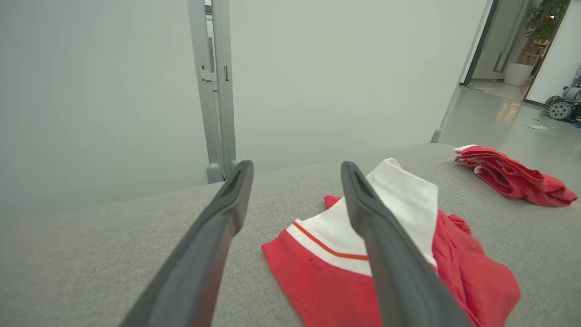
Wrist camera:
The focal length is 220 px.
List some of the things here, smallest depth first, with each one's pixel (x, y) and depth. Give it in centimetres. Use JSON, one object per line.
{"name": "folded red cloth", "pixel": [322, 293], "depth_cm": 17.1}
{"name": "red and white cloth", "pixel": [321, 265], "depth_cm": 18.6}
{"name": "folded red cloth", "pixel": [506, 175], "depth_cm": 35.8}

